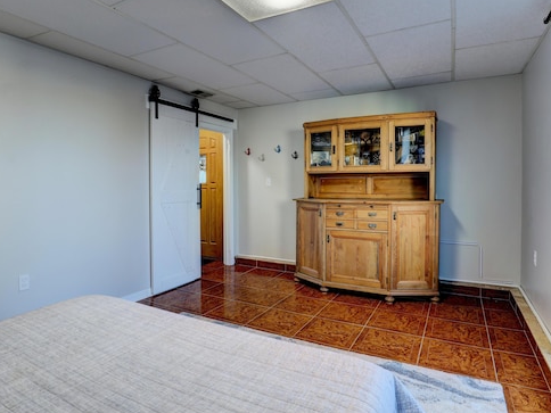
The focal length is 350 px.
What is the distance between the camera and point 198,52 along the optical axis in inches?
114

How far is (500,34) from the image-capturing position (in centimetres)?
260

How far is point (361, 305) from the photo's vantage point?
343 centimetres

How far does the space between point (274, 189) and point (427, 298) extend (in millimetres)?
2358

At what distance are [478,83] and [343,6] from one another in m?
2.27

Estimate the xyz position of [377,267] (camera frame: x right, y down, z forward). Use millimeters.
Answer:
(1045, 634, 3572)

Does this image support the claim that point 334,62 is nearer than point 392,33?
No

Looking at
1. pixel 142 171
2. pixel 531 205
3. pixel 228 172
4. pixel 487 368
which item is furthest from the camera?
pixel 228 172

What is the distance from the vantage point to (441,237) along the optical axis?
12.7 ft

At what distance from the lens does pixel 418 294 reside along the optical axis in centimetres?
349

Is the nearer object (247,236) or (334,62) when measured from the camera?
(334,62)

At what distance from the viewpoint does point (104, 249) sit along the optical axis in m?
3.23

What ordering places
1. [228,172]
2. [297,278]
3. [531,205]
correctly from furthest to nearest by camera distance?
[228,172] → [297,278] → [531,205]

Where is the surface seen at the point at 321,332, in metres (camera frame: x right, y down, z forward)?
(0.37, 1.02, 2.78)

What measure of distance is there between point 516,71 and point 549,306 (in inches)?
90.0

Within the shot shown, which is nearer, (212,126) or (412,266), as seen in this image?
(412,266)

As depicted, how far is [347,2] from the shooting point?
7.02 ft

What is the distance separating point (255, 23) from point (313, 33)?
45cm

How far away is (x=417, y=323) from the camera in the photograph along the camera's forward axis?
2975 mm

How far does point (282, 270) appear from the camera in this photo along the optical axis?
15.7ft

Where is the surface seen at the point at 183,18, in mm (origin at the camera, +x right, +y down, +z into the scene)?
(-611, -1248, 2304)

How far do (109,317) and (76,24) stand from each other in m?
2.06

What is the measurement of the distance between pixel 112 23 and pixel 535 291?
379 cm
